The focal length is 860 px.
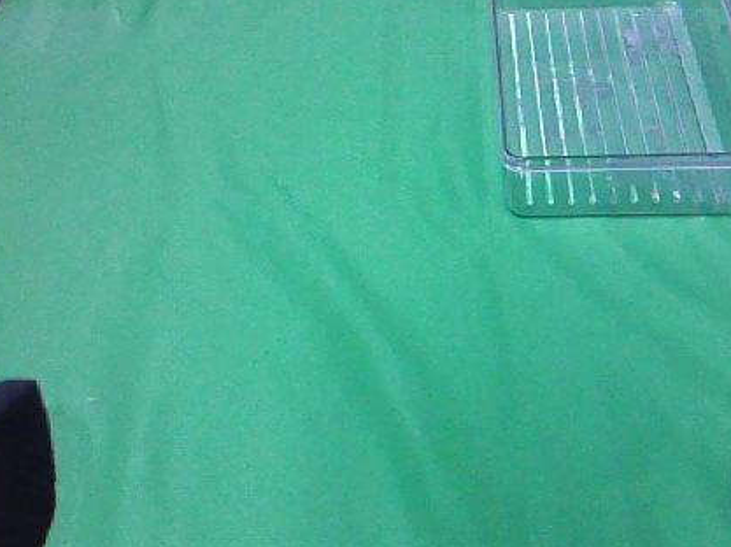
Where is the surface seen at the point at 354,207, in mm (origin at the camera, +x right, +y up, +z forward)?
(-6, 35, 462)

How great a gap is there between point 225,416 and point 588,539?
0.163 m

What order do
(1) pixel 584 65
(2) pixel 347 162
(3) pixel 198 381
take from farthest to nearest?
1. (1) pixel 584 65
2. (2) pixel 347 162
3. (3) pixel 198 381

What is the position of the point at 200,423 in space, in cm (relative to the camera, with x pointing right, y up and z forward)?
(-7.3, -6.6, 39.6)

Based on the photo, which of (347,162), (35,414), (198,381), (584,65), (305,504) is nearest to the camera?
(35,414)

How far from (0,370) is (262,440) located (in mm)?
133

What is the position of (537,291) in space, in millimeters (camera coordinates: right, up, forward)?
(84, -9, 423)

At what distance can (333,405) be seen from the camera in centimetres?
39.6

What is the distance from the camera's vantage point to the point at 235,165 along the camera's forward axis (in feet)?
1.594

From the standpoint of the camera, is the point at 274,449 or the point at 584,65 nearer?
the point at 274,449

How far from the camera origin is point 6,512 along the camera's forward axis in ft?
0.364

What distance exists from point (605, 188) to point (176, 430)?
241mm

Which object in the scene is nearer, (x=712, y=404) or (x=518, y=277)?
(x=712, y=404)

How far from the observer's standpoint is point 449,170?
1.551 ft

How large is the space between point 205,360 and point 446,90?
0.216 m

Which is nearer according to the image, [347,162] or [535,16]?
[347,162]

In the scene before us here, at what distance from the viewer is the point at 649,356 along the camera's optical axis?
399 mm

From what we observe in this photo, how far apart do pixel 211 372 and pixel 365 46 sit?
0.239 meters

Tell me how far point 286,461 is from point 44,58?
32.4 centimetres

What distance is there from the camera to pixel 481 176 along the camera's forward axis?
0.469 m

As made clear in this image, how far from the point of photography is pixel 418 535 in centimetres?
36.0

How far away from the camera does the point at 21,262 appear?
0.457 metres

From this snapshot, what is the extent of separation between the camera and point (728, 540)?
0.350m
